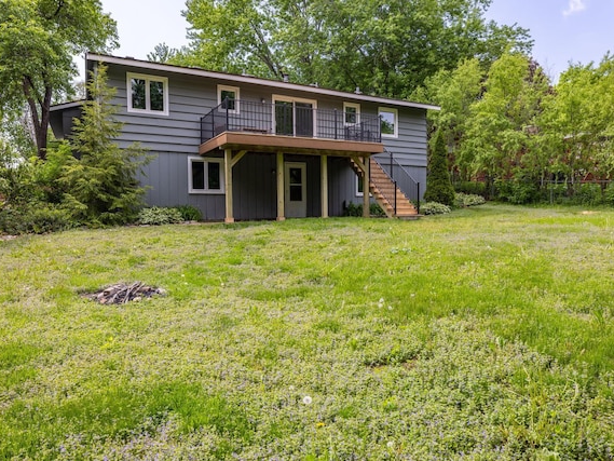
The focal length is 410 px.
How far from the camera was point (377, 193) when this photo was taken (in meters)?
13.5

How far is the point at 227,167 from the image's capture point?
1148cm

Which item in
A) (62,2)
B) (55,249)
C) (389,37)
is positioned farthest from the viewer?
(389,37)

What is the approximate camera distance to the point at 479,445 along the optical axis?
2015 mm

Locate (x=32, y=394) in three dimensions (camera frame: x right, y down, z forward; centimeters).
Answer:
(-172, 103, 259)

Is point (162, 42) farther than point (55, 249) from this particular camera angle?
Yes

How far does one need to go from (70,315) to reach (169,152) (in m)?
9.70

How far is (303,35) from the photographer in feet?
83.7

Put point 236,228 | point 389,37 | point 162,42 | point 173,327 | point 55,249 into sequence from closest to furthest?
point 173,327
point 55,249
point 236,228
point 389,37
point 162,42

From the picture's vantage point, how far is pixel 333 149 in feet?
40.7

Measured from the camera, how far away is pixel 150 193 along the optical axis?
41.3ft

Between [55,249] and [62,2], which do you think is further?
[62,2]

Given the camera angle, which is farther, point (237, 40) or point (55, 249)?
point (237, 40)

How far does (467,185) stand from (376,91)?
8.40 meters

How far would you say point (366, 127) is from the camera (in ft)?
51.6

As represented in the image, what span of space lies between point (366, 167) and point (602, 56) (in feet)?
39.8

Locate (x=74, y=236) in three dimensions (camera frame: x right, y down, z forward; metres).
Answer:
(-4.76, 0.13, 8.46)

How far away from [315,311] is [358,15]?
81.7 ft

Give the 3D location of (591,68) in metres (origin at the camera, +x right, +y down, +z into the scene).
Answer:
(12.04, -6.84, 17.04)

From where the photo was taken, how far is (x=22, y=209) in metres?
10.3

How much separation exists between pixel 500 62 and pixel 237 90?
12.9 m

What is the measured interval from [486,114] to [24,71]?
1840 centimetres

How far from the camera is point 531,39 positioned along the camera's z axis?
27164mm
